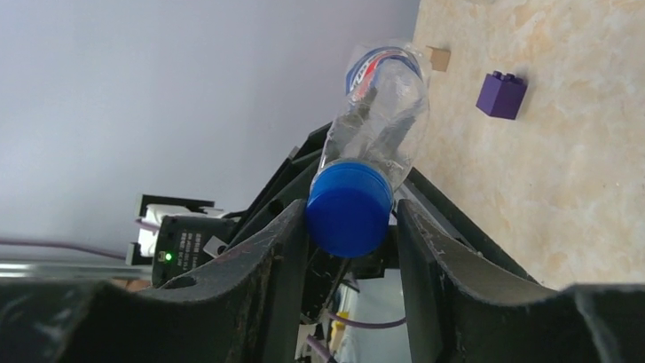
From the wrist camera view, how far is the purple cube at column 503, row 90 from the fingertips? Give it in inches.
11
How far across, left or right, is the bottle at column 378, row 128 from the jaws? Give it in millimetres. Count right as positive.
10
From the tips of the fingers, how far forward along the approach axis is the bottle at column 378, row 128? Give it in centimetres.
4
